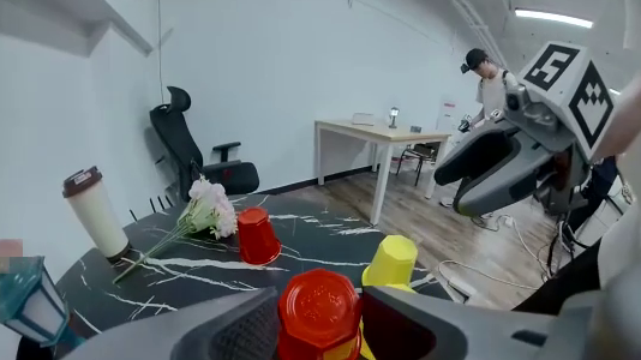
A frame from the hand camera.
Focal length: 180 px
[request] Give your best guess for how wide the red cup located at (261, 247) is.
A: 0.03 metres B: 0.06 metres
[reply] B
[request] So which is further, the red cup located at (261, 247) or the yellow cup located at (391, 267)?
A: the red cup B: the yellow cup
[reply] A
